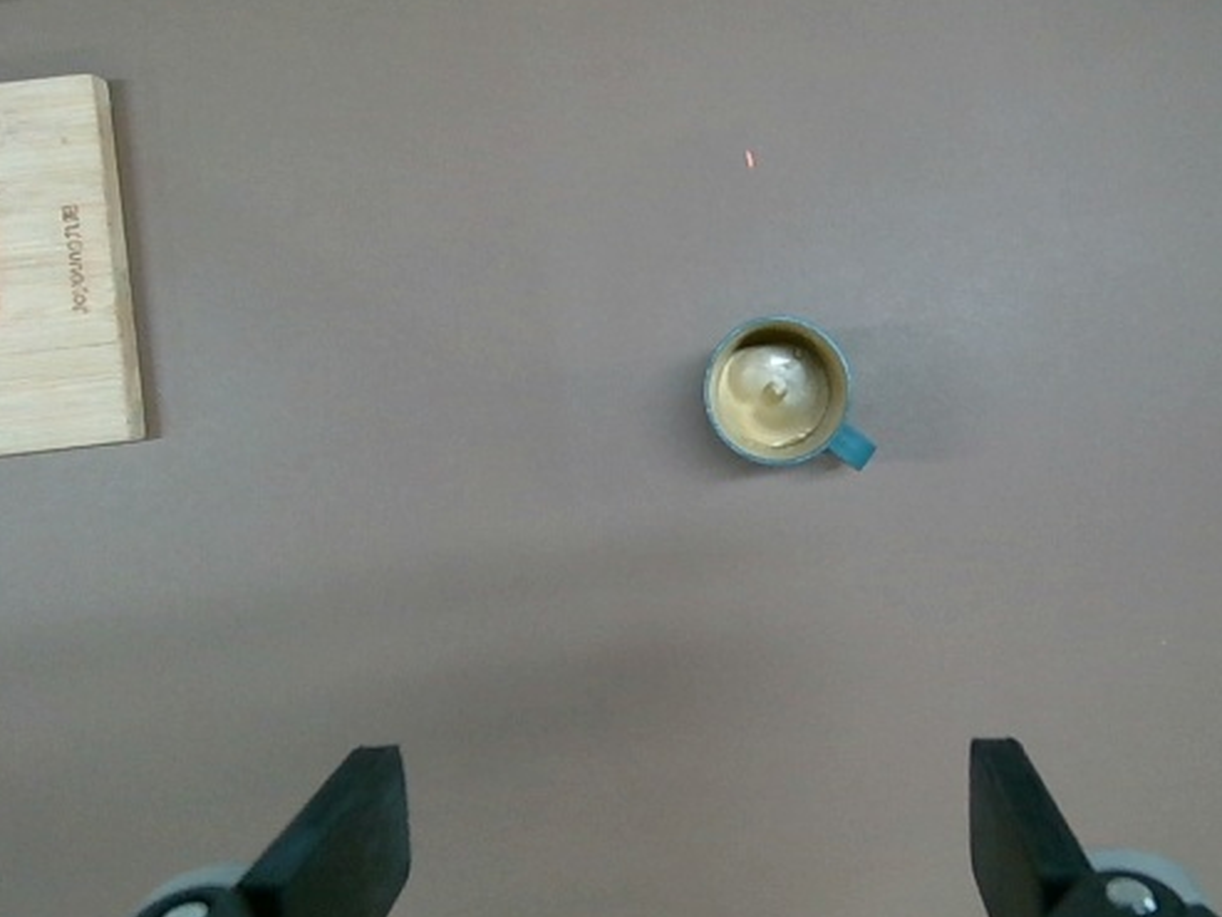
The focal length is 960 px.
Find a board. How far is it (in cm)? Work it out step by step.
Position in the image: (43, 308)
Edges: (12, 81), (50, 449)
Span in the image = √((50 - 12)² + (449 - 81)²) = 370 px
Real span ≈ 24.0 cm
Distance from the camera = focal length × real span / span in the image = 960 × 24.0 / 370 = 62.3 cm
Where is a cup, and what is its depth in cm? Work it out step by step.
Position in the image: (777, 387)
Edges: (786, 463), (794, 317)
Span in the image = √((794 - 786)² + (463 - 317)²) = 146 px
Real span ≈ 9.2 cm
Distance from the camera = focal length × real span / span in the image = 960 × 9.2 / 146 = 60.5 cm
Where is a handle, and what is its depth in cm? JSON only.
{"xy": [848, 444], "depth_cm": 61.0}
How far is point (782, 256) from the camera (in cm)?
63.0
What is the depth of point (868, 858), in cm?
63.4
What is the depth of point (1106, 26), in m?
0.62
